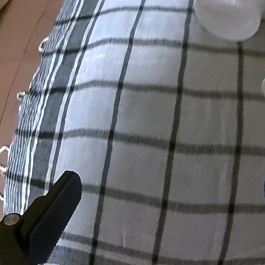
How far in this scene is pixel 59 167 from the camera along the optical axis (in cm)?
22.6

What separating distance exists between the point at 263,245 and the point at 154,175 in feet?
0.400

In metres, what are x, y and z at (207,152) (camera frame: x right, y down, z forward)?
(0.066, 0.019, 0.191)

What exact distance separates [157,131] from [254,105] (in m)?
0.097

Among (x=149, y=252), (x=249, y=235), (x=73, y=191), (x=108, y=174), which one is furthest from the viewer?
(x=108, y=174)

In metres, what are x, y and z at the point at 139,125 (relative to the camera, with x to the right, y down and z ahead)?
(0.006, -0.006, 0.214)

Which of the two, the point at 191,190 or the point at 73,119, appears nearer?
the point at 191,190

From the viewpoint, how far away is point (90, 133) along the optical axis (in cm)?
22.5

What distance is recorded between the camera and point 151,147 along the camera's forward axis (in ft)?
0.676

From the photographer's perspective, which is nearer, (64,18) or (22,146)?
(22,146)

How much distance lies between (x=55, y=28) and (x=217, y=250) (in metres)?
0.330

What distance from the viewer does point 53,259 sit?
0.673 feet

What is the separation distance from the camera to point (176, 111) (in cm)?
20.7

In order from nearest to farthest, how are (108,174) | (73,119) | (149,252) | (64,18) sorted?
(149,252), (108,174), (73,119), (64,18)

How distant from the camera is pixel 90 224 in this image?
20.4 centimetres

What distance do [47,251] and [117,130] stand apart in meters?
0.152

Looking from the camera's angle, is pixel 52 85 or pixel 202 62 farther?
pixel 52 85

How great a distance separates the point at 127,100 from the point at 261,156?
0.140 meters

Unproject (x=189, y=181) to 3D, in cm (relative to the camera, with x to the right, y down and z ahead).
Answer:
(4.9, 4.4, 19.0)

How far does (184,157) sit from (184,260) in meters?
0.097

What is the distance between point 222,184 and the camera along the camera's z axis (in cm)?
18.2

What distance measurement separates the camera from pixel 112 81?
0.232 meters

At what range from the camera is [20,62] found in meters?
0.289
